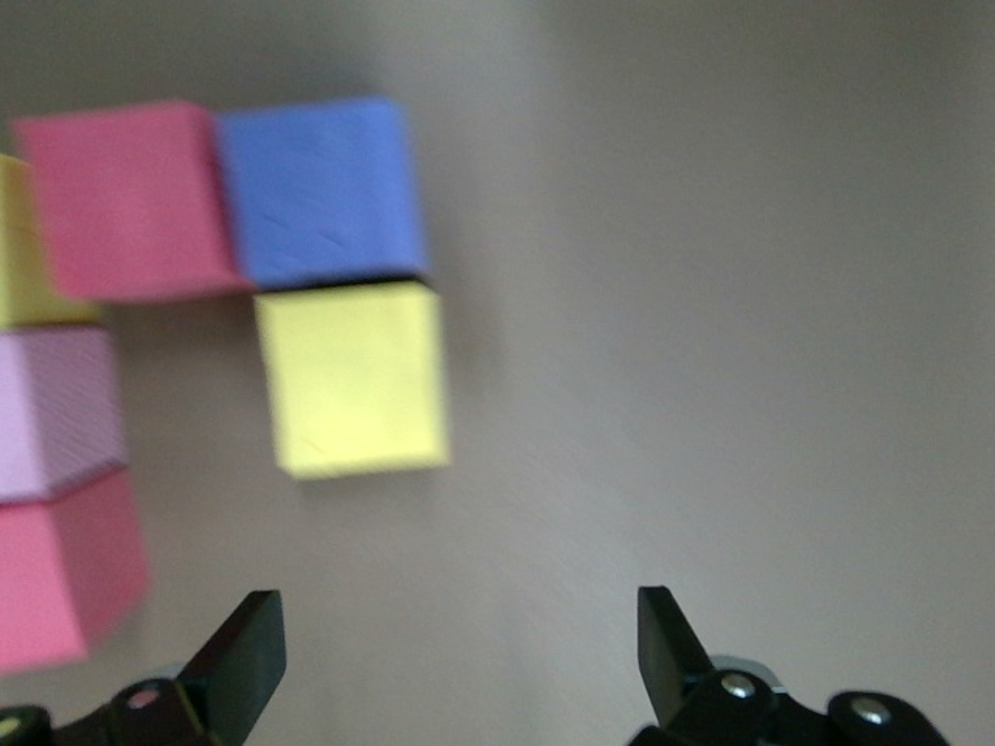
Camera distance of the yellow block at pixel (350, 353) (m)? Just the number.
0.218
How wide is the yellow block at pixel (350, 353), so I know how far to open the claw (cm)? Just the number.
6.2
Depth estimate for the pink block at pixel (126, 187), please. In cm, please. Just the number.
20.5
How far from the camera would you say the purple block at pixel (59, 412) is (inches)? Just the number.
9.0
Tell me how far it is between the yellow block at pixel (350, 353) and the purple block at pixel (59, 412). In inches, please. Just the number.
4.6
